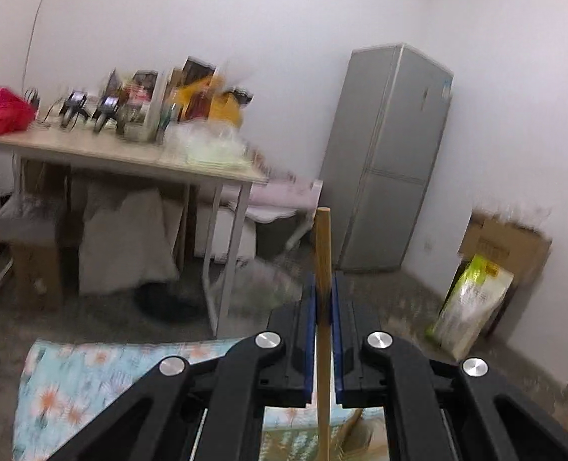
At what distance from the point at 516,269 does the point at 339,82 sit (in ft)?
6.26

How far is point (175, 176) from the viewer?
881 mm

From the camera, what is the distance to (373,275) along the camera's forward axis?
2256mm

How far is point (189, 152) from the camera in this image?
97.2cm

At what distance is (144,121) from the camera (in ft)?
3.74

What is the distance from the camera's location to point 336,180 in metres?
2.25

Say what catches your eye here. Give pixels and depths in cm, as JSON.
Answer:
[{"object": "chopstick", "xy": [323, 248], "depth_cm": 11.2}, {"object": "blurred green basket", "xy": [303, 458], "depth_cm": 26.3}]

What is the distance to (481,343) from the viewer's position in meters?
1.53

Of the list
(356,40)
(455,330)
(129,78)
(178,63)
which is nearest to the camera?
(455,330)

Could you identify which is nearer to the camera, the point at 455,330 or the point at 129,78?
the point at 455,330

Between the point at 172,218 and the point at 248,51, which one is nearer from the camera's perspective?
the point at 172,218

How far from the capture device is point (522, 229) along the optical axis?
1289 mm

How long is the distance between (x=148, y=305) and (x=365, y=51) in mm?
2228

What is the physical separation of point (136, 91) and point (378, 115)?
1535mm

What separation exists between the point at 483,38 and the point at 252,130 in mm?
1995

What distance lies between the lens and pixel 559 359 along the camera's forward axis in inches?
45.34

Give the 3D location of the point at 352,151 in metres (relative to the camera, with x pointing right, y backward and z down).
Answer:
(0.486, -2.107, -0.565)

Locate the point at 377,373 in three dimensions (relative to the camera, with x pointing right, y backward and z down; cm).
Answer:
(2.3, -7.2, 3.8)
